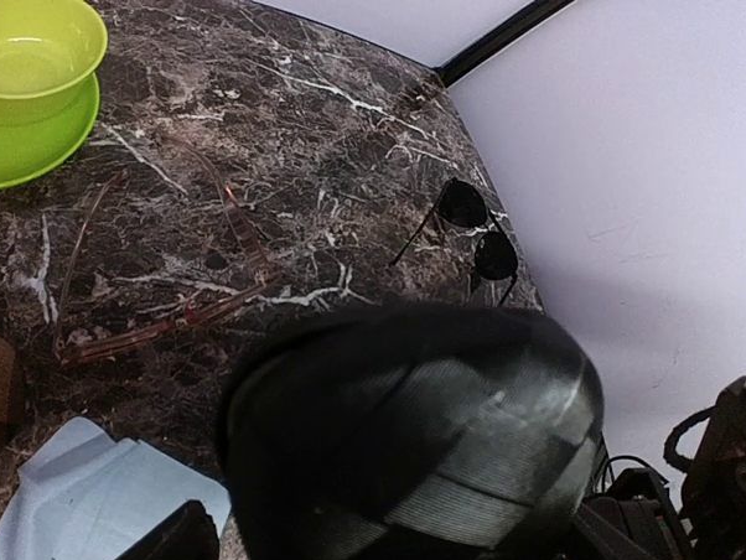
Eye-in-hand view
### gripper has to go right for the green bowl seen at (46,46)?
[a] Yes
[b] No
b

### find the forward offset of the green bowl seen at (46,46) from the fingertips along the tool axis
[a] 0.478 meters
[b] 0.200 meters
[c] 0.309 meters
b

